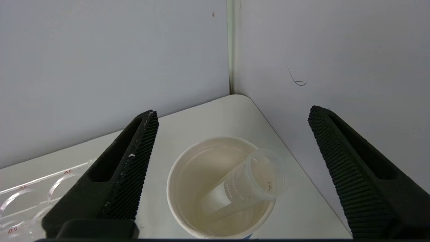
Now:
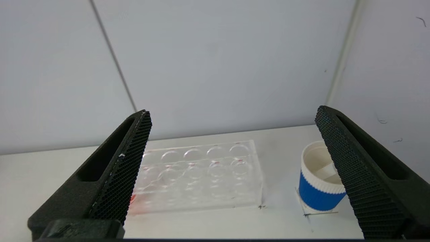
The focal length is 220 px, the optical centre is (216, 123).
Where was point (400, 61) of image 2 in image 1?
out of view
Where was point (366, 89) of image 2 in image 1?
[270, 35]
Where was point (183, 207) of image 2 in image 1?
out of view
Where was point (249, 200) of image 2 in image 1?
out of view
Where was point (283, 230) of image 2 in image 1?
out of view
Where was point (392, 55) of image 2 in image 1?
out of view
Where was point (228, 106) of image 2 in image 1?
[76, 100]
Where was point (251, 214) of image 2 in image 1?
out of view
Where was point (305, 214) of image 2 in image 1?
out of view
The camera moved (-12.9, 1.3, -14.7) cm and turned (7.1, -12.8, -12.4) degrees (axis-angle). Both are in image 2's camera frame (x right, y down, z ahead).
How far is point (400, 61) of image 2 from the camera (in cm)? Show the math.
Match in image 1: out of view, so can't triangulate
Depth ~ 28.7 cm
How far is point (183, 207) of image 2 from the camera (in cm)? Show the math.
Match in image 1: out of view, so can't triangulate
Depth ~ 35.6 cm
